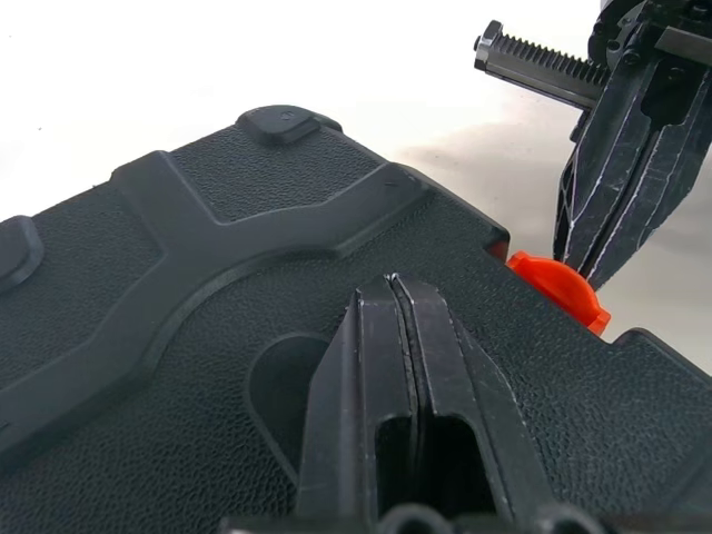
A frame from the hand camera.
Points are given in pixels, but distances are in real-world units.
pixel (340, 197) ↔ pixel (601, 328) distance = 7.2 centimeters.
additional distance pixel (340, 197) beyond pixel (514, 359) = 3.0 centimeters.
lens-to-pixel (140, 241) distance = 11.6 centimeters.
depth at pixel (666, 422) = 8.0 centimeters.
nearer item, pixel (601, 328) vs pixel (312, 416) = Pixel (312, 416).
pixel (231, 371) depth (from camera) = 9.2 centimeters.
